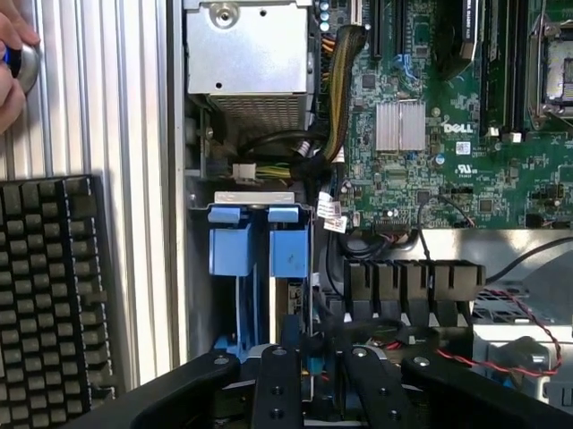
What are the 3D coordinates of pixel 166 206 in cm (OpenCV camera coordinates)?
(-12.3, -1.2, 36.2)

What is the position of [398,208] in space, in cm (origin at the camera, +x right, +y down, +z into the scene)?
(10.6, -0.9, 33.0)

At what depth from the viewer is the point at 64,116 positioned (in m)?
0.36

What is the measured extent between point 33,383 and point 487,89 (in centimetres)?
51.3

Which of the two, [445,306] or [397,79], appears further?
[397,79]

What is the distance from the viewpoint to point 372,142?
326mm

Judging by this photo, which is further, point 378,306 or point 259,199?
point 378,306

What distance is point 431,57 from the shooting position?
12.60 inches

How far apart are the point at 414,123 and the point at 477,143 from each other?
0.06m

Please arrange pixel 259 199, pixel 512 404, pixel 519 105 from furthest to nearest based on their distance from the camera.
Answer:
pixel 519 105, pixel 259 199, pixel 512 404

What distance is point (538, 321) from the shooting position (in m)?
0.26

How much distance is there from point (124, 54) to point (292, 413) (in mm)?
385

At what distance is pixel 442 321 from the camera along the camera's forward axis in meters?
0.25

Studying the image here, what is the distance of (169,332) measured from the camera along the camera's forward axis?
372 mm

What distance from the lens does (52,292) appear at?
333mm

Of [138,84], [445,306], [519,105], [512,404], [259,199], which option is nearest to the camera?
[512,404]

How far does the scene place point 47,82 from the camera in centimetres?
35.7

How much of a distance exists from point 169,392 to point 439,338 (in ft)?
0.72

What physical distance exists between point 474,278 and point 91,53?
1.340ft

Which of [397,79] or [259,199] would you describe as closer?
[259,199]

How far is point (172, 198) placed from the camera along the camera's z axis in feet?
0.60

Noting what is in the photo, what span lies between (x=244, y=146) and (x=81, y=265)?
0.20 metres

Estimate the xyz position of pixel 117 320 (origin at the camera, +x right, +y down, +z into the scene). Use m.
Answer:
(-0.176, 0.107, 0.366)
